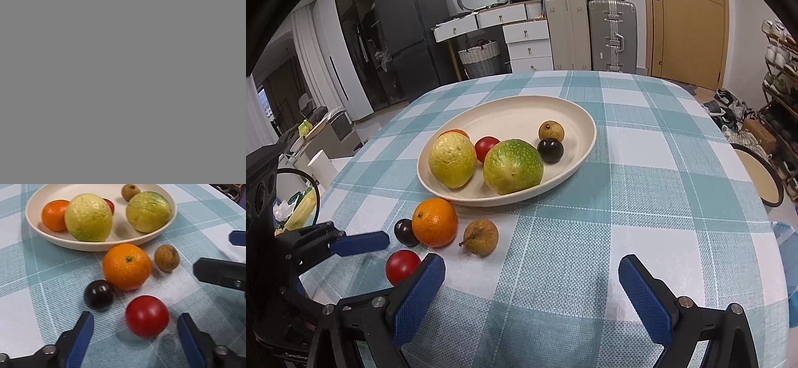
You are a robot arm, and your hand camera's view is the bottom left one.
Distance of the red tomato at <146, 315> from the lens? Estimated at 13.3 centimetres.
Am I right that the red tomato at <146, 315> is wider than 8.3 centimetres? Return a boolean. False
